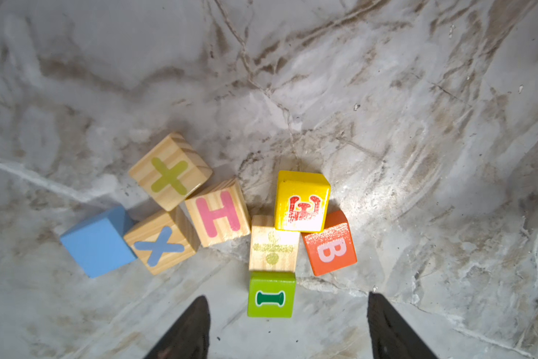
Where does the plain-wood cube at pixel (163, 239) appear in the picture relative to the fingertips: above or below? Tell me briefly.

The plain-wood cube at pixel (163, 239) appears above the fingertips in the picture.

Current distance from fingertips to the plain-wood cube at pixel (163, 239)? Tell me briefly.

3.4 in.

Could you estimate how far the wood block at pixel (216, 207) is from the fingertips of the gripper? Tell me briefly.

About 2.6 in.

